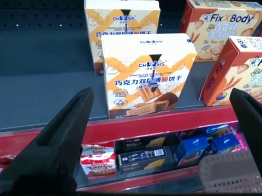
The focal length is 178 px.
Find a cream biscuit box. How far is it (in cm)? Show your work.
Position in the image: (142, 73)
Edges: (104, 77), (189, 70)
Size in the image = √((189 - 104)² + (77 - 70)²) = 85 px
Real size ≈ 11.8 cm
Depth = focal length · real size / size in the image = 178 · 11.8 / 85 = 24.7 cm
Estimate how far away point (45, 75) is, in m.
0.355
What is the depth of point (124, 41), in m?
0.219
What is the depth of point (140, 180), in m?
0.653
